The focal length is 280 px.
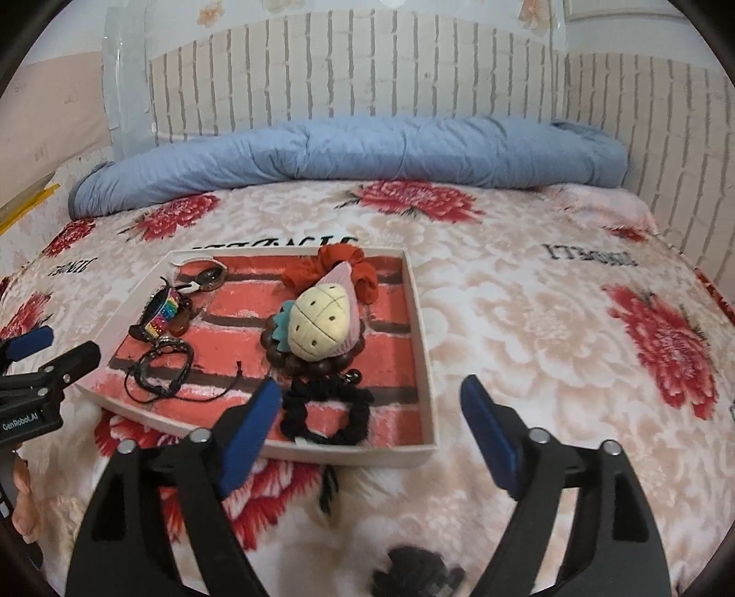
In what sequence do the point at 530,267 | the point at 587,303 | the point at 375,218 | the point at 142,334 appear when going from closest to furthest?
the point at 142,334, the point at 587,303, the point at 530,267, the point at 375,218

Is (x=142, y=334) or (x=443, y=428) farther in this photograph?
(x=142, y=334)

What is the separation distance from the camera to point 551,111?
2.784 ft

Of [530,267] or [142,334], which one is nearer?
[142,334]

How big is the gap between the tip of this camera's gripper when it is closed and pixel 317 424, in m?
0.091

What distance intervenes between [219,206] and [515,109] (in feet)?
3.840

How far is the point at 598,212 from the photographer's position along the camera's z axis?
0.547 m

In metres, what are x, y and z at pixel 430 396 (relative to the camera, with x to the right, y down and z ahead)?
(0.041, 0.064, 0.180)

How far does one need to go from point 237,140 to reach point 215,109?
47.3 cm

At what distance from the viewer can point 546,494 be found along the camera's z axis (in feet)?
0.152

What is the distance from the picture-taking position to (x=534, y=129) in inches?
23.77

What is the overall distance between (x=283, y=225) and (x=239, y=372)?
0.295 m

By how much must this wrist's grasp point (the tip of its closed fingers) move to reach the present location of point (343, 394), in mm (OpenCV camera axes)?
(-20, 34, 76)

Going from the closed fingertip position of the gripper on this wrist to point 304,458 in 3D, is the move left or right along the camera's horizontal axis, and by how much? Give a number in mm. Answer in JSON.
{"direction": "left", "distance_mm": 42}

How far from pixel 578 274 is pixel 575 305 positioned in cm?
9.7

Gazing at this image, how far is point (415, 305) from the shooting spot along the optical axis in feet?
0.846

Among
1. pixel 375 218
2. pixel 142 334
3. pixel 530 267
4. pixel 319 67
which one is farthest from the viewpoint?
pixel 319 67

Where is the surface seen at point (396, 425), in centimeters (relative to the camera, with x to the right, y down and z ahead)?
(2.0, 9.1, 19.3)

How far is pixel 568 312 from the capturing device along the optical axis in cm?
28.6

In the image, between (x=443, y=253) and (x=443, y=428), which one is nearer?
(x=443, y=428)

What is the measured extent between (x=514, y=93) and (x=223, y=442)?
1.349 meters

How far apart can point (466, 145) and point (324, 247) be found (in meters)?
0.553

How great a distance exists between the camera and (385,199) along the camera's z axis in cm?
55.6

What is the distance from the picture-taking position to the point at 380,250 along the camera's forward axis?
0.335m

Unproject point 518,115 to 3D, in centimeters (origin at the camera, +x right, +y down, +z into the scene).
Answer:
(63.7, -78.9, 88.8)

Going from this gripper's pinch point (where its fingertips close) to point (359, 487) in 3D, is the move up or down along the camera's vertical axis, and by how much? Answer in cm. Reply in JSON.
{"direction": "down", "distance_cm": 8.8}

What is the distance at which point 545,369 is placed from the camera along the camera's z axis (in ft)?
0.732
